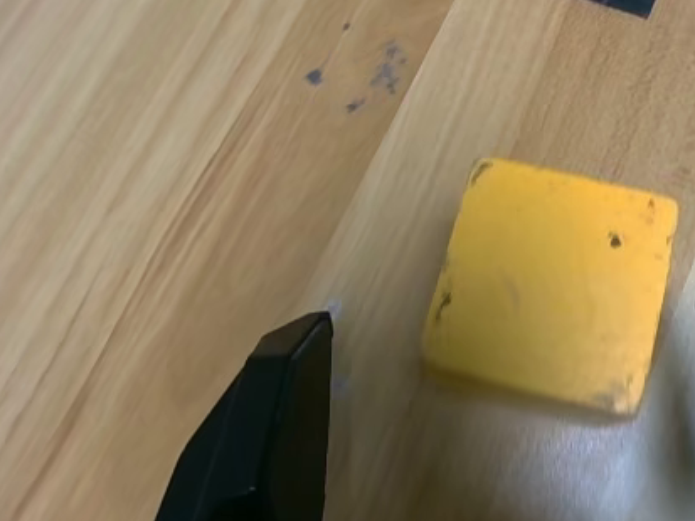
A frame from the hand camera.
Which lateral direction should the yellow block near (549, 291) be displaced in so that it is horizontally centred in the frame, the camera remaining stationary? Answer: Left
In terms of width, is the yellow block near (549, 291) smaller than 2.7 cm? Answer: Nope
